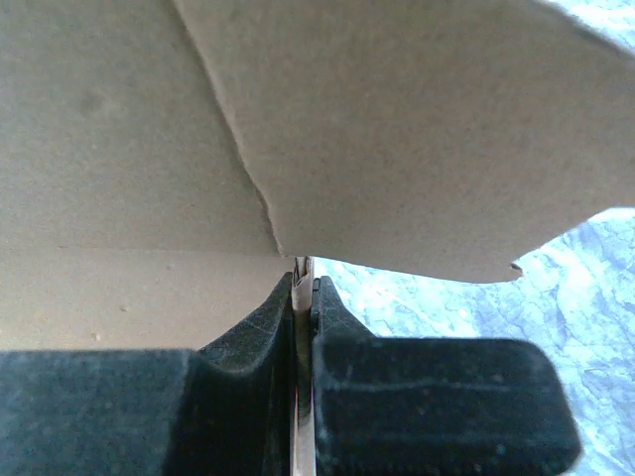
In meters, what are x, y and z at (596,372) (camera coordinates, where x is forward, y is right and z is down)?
(0.193, 0.136, 0.069)

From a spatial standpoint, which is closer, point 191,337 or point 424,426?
point 424,426

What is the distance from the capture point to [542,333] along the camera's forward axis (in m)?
0.202

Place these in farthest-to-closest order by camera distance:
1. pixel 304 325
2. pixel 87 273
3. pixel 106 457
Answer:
pixel 87 273
pixel 304 325
pixel 106 457

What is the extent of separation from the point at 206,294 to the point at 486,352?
145mm

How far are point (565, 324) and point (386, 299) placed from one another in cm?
9.3

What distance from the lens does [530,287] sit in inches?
8.04

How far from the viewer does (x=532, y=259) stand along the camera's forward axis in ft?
0.669

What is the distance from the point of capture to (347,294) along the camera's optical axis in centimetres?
23.9

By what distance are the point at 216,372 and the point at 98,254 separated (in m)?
0.148

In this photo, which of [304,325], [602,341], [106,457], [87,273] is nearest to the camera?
[106,457]

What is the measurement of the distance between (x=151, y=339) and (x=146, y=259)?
40 mm

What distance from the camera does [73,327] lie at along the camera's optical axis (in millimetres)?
178

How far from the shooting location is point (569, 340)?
19.7 centimetres

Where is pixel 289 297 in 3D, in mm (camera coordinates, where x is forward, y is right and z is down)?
(115, -11, 19)

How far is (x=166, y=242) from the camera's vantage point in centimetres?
15.3

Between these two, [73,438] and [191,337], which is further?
[191,337]

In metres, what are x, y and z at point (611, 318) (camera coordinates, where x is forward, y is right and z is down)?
(0.191, 0.142, 0.041)

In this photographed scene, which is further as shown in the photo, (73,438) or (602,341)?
(602,341)

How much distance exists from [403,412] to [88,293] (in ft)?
0.581

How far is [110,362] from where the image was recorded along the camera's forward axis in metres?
0.034

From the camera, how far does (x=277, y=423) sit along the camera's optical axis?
73mm

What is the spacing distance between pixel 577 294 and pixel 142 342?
0.702 ft
